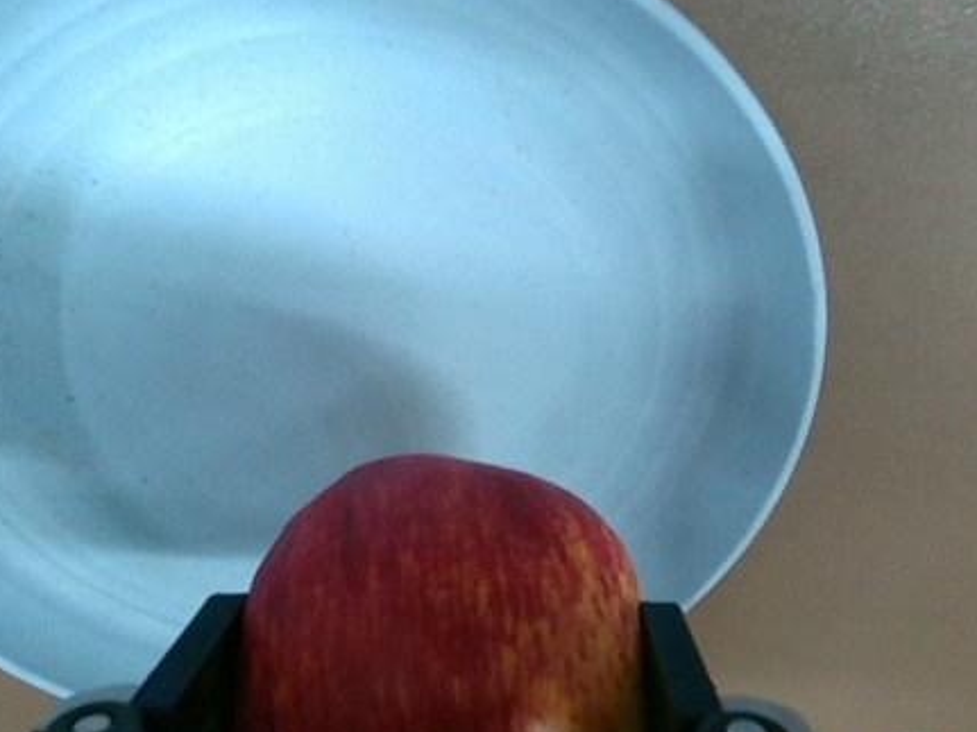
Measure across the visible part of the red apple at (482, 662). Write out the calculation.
True size ≈ 5.8 cm
Edges: (243, 662), (638, 662)
Apparent size = 638 - 243 = 395 px
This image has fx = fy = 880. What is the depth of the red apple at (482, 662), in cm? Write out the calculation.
Distance = focal length * true size / apparent size = 880 * 5.8 / 395 = 12.9 cm
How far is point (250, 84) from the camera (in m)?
0.159
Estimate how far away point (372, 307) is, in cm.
18.7
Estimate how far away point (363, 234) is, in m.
0.178
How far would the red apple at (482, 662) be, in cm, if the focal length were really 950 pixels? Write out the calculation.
Distance = focal length * true size / apparent size = 950 * 5.8 / 395 = 13.9 cm
